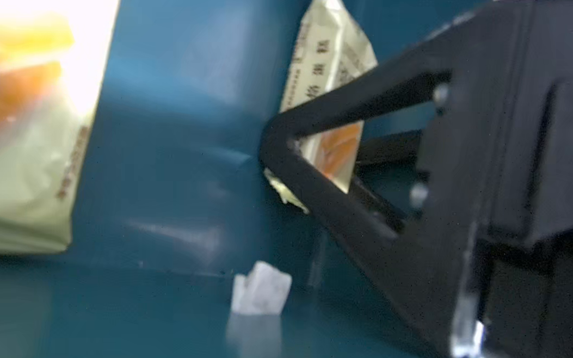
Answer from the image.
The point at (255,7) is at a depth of 4.7 inches.
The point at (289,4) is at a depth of 5.4 inches.
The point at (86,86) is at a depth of 2.6 inches.
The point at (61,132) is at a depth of 2.5 inches.
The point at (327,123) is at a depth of 4.7 inches.
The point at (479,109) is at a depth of 3.6 inches.
